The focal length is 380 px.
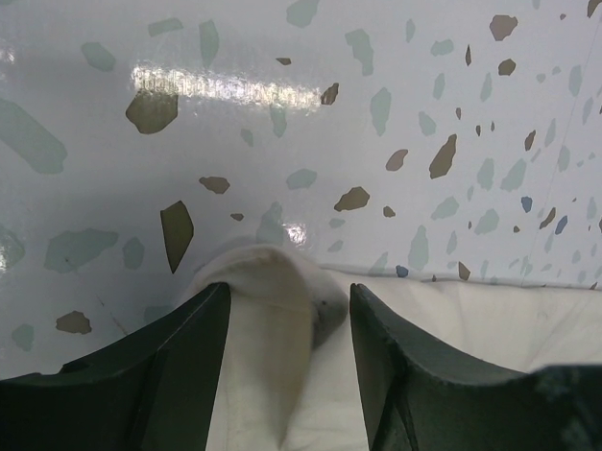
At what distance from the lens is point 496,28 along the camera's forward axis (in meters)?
0.18

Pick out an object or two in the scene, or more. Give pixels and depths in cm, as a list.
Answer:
- cream shirt [274,283]: 15.0 cm

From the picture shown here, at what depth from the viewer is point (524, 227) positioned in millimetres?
249

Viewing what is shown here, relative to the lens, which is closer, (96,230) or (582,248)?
(96,230)

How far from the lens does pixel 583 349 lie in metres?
0.36

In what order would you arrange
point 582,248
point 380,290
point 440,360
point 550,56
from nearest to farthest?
point 440,360
point 380,290
point 550,56
point 582,248

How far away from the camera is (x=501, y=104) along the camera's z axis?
0.20 meters

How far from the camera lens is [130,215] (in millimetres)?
128

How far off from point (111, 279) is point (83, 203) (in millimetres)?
28

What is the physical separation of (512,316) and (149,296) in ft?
0.80

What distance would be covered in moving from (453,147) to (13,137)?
0.600ft

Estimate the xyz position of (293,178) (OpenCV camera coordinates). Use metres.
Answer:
(-0.003, -0.019, 0.153)

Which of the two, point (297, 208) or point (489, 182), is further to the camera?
point (489, 182)

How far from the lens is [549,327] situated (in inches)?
11.87

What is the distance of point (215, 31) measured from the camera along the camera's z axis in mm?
123

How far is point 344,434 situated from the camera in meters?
0.19

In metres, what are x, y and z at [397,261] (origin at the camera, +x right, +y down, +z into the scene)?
(0.052, 0.019, 0.198)

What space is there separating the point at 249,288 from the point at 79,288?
0.06 m
